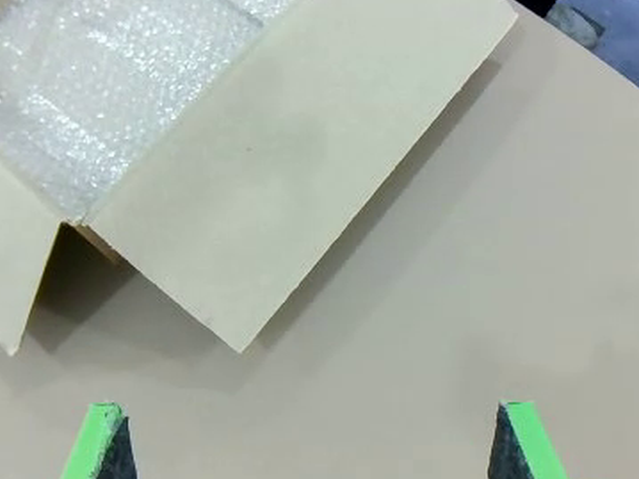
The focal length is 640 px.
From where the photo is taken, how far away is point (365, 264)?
0.46 metres

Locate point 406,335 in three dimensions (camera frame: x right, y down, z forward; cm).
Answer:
(6.1, 6.7, 44.5)

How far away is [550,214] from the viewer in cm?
47.2

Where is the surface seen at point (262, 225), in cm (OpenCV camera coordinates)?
(-3.8, -1.0, 42.6)

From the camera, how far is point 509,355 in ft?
1.45

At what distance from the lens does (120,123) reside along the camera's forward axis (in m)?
0.47

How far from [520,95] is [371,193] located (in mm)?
159

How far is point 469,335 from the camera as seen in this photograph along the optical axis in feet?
1.46

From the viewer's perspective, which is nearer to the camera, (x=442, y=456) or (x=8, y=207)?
(x=8, y=207)

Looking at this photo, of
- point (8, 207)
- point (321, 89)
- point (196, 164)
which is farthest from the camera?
point (321, 89)

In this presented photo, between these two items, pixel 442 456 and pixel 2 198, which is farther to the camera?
pixel 442 456

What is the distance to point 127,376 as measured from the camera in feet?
1.43

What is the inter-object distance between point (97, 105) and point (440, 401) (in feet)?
1.12

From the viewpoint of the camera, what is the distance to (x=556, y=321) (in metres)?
0.45

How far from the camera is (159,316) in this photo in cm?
44.7

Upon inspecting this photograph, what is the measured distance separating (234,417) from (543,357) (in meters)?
0.23

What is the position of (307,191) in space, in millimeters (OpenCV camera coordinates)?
(-9, -33, 436)

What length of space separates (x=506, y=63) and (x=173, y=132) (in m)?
0.29

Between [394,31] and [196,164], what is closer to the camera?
[196,164]

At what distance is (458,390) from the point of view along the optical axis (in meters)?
0.43

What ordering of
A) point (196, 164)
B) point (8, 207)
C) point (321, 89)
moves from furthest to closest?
1. point (321, 89)
2. point (196, 164)
3. point (8, 207)

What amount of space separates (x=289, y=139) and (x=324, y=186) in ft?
0.14

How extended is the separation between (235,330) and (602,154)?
1.057 feet
